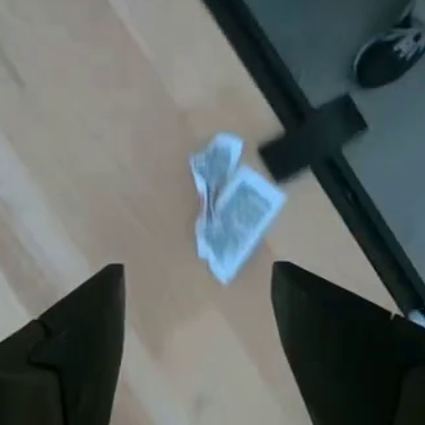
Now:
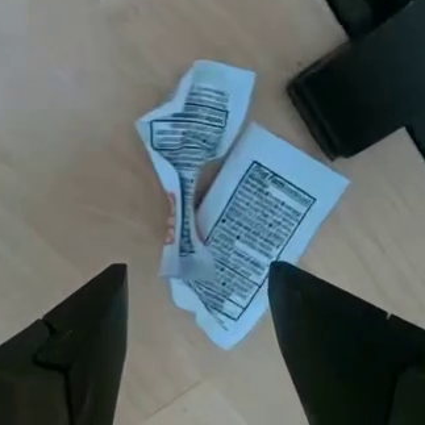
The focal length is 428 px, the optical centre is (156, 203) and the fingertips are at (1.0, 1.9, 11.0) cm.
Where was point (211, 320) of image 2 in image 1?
[216, 262]
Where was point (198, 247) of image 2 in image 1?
[214, 220]
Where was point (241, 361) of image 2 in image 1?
[234, 293]
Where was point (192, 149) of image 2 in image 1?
[213, 173]
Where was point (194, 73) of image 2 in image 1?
[215, 139]
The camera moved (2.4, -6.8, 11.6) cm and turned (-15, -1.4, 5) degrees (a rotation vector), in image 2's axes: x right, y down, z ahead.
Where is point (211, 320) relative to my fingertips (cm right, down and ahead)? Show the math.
Same point in image 1: (216, 262)
Lens distortion: small
With the camera's turn undone = (216, 262) rotated by (15, 1.4, -5) degrees = (227, 143)
Shift in y = 143 - 320 = -177 px
Pixels from centre = 143 - 203 = -60 px
Depth = (focal length · move down - pixels from centre · move ahead) / shift = (428 · (-6.8) - (-60) · 11.6) / (-177) = (-2910.4 - (-696)) / (-177) = -2214.4 / (-177) = 12.5 cm
Right of the camera = (x - centre x) · depth / focal length = (211 - 156) · 12.5 / 428 = 1.6 cm
Down from the camera = (y - centre y) · depth / focal length = (320 - 203) · 12.5 / 428 = 3.4 cm
Offset = (right, down, depth) - fingertips = (1.6, 3.4, 12.5) - (1.0, 1.9, 11.0) = (0.6, 1.5, 1.5) cm
Between the fingers? no
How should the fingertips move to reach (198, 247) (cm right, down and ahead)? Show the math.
Same point in image 1: (214, 220)
Lens distortion: small
With the camera's turn undone = (214, 220) rotated by (15, 1.4, -5) degrees = (223, 101)
Shift in y = 101 - 247 = -146 px
Pixels from centre = 101 - 203 = -102 px
Depth = (focal length · move down - pixels from centre · move ahead) / shift = (428 · (-6.8) - (-102) · 11.6) / (-146) = (-2910.4 - (-1183.2)) / (-146) = -1727.2 / (-146) = 11.8 cm
Right of the camera = (x - centre x) · depth / focal length = (198 - 156) · 11.8 / 428 = 1.2 cm
Down from the camera = (y - centre y) · depth / focal length = (247 - 203) · 11.8 / 428 = 1.2 cm
Offset = (right, down, depth) - fingertips = (1.2, 1.2, 11.8) - (1.0, 1.9, 11.0) = (0.2, -0.7, 0.8) cm
Between the fingers? maybe
